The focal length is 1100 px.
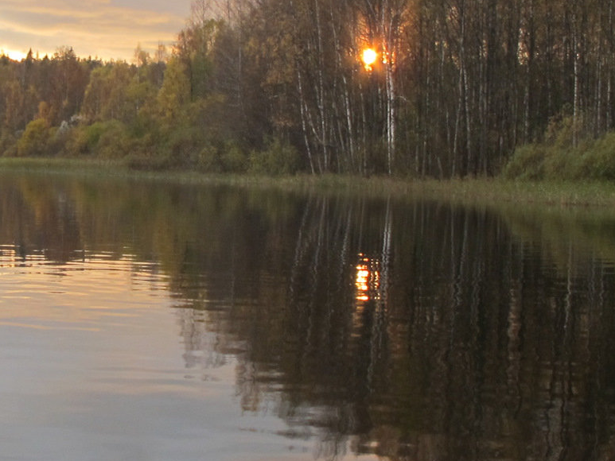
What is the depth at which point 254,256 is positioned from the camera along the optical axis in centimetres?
2209

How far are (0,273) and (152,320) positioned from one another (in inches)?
221

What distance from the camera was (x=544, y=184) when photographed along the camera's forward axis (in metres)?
44.9

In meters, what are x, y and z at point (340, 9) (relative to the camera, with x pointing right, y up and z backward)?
(1.65, 11.45, -57.11)

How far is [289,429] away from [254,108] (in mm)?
57931

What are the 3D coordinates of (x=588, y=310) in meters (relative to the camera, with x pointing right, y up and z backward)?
(3.76, -1.06, -15.88)

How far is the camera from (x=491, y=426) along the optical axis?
9.02 m

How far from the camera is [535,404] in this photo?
32.4ft

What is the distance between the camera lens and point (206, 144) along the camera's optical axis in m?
69.4

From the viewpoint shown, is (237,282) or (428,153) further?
(428,153)

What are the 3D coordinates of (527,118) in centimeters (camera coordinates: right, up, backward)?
(986, 518, -5195)

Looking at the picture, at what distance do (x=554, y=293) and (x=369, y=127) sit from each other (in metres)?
42.5

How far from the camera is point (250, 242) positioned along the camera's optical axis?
25.2 metres

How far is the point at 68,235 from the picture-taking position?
26.1m

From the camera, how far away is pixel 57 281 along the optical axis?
1730 centimetres

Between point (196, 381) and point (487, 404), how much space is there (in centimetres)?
255

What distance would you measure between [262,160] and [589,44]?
2023cm

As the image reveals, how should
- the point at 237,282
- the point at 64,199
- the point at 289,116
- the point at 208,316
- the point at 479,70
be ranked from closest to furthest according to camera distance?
the point at 208,316, the point at 237,282, the point at 64,199, the point at 479,70, the point at 289,116

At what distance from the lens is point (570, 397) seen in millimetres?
10255

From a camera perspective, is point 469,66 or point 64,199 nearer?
point 64,199

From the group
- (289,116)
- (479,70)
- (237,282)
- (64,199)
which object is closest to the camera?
(237,282)

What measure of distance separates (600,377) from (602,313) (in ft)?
14.8

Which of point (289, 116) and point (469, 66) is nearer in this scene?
point (469, 66)
